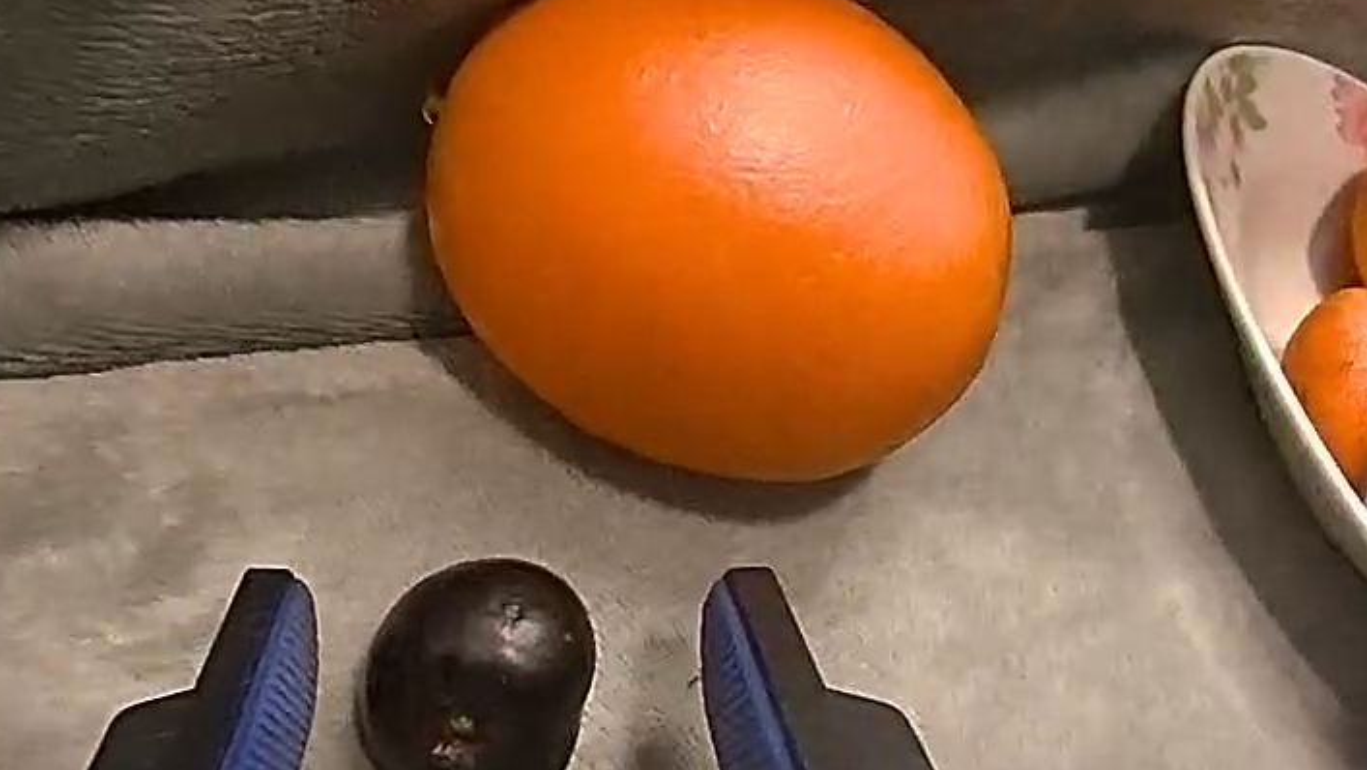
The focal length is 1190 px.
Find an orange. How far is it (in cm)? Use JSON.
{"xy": [710, 209], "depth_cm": 12.5}
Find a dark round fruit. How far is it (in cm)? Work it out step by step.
Pixel: (486, 654)
Endpoints: (365, 658), (580, 715)
Size in the image = √((580 - 365)² + (715 - 658)²) = 222 px
Actual size ≈ 2.3 cm
Depth = focal length · actual size / size in the image = 1190 · 2.3 / 222 = 12.3 cm
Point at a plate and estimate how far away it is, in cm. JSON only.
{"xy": [1280, 132], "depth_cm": 23.3}
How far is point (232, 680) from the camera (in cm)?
9.7
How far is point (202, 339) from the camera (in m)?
0.15
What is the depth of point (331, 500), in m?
0.14
